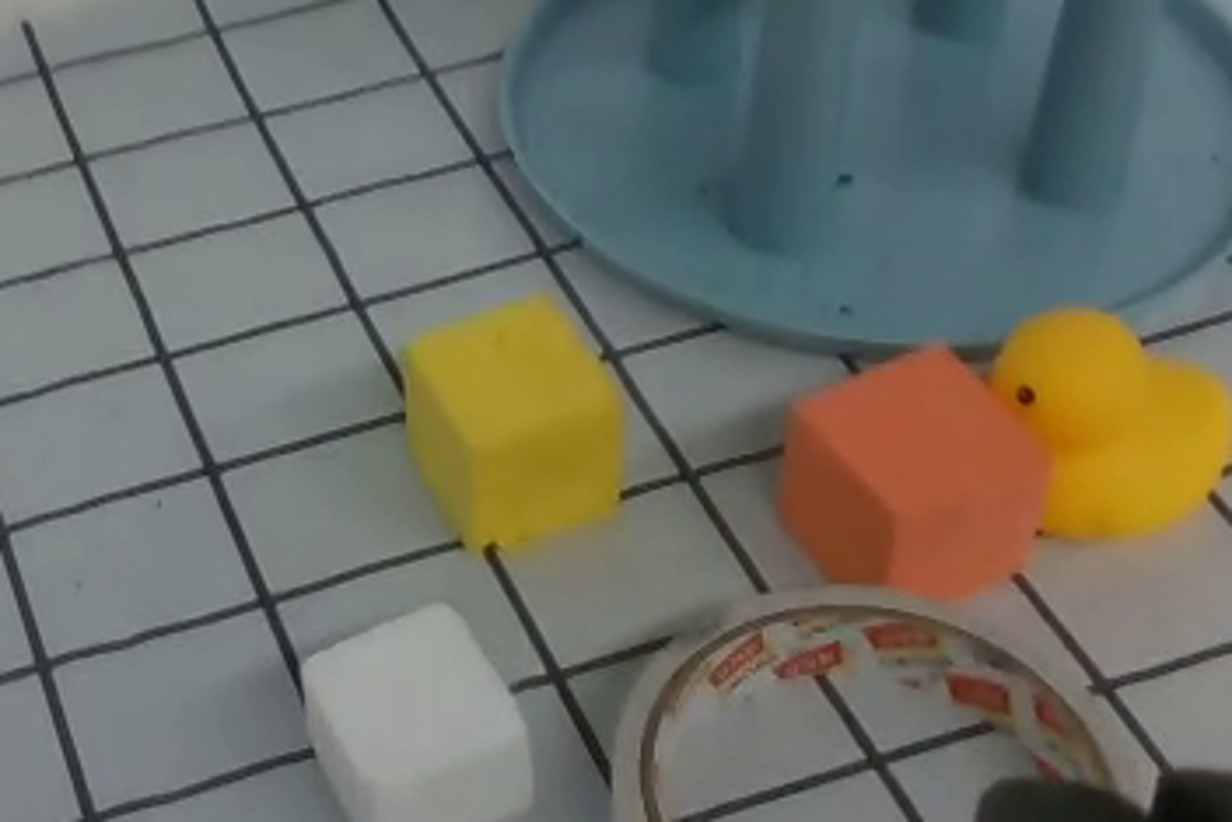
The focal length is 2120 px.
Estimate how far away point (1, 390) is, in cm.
49.6
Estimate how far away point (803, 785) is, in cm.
40.3
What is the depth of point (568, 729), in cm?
41.6
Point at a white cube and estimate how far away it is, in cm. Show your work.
Position in the image: (414, 718)
Edges: (328, 771), (508, 694)
Span in pixels = √((508 − 328)² + (771 − 694)²) = 196 px
Actual span ≈ 3.6 cm
Distance from the camera = focal length × actual span ÷ span in pixels = 2120 × 3.6 ÷ 196 = 38.9 cm
